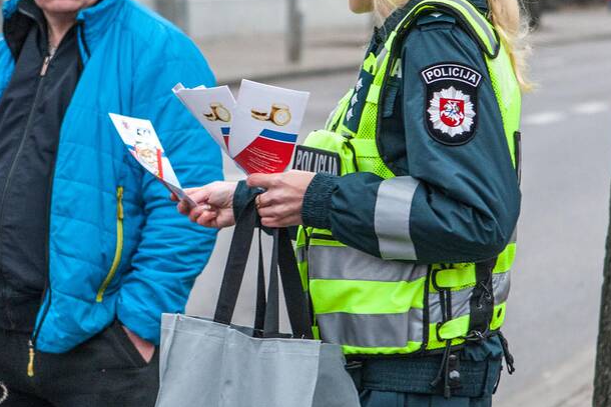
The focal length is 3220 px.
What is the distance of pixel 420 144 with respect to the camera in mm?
5241

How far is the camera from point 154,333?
7088mm

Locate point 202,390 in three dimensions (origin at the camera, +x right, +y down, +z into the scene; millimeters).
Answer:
(-169, 309, 5305)

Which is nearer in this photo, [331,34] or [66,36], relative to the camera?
[66,36]

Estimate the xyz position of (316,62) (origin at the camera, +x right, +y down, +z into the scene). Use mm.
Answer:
(183, -2456, 55963)

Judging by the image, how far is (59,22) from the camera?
23.8 ft

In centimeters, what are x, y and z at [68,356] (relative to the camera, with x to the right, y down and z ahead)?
(-52, 33, 703)

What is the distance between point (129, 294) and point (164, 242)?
0.14 meters

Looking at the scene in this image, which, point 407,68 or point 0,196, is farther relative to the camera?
point 0,196

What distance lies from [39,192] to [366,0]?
1.44 meters

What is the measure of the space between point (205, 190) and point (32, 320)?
4.61 ft

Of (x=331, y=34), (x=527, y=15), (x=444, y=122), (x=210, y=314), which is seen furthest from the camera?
(x=331, y=34)

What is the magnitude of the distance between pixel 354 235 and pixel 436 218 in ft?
0.59

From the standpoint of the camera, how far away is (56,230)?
6896mm

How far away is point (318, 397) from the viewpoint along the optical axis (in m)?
5.29

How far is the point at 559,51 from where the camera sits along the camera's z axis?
6775 centimetres

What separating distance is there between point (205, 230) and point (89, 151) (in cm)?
46

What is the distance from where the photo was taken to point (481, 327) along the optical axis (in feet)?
18.3

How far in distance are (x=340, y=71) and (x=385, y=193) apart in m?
48.7

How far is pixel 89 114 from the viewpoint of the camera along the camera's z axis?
6966mm

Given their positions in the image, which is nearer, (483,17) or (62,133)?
(483,17)

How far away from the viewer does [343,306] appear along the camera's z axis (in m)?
5.48

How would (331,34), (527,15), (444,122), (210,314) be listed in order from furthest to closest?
(331,34) > (210,314) > (527,15) > (444,122)
